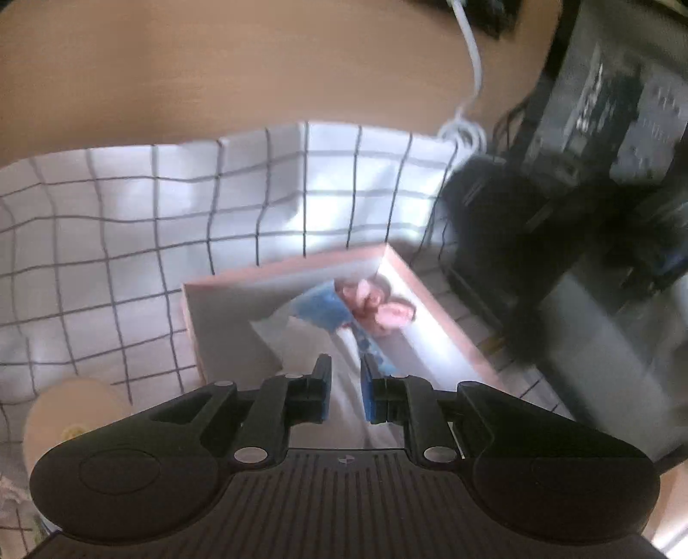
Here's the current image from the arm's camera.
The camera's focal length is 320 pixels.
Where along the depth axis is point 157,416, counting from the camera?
2.6 inches.

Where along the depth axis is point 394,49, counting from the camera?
9.0 inches.

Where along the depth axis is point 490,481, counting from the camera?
1.9 inches.

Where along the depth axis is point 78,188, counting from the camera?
6.3 inches.

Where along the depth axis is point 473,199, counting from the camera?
13.1 inches.

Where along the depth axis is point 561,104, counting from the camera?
8.9 inches.

